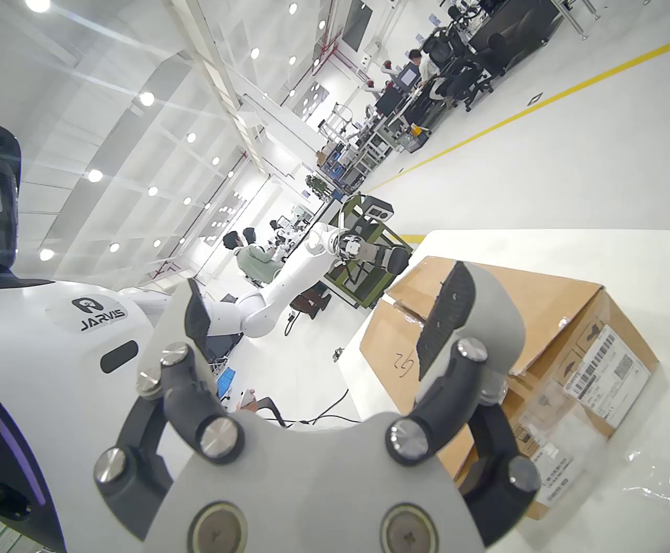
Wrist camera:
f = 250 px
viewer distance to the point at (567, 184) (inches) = 48
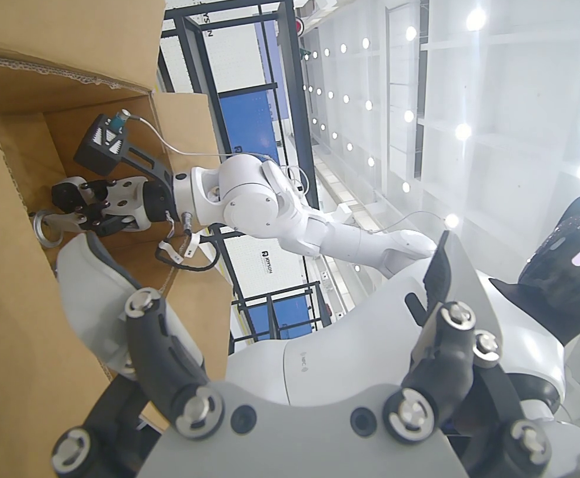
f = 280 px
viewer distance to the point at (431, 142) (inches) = 225
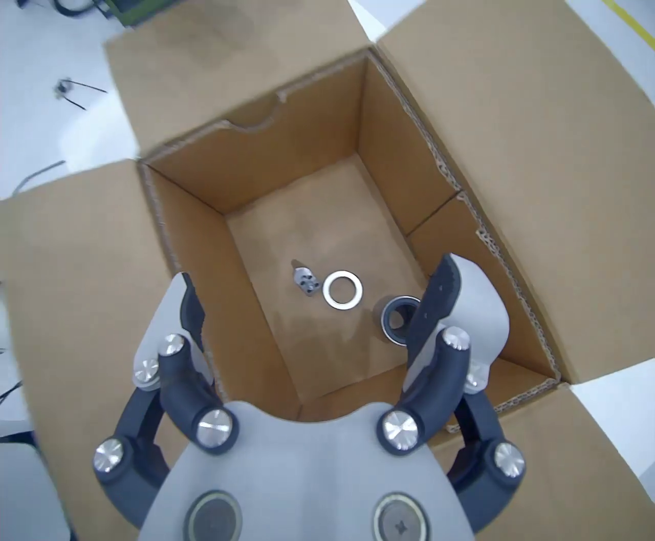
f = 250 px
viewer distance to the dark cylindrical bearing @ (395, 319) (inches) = 13
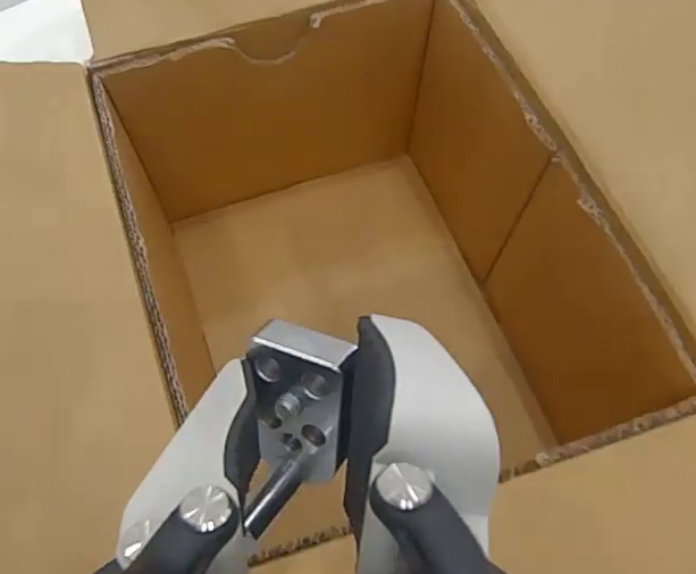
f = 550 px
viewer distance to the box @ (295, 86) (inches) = 15
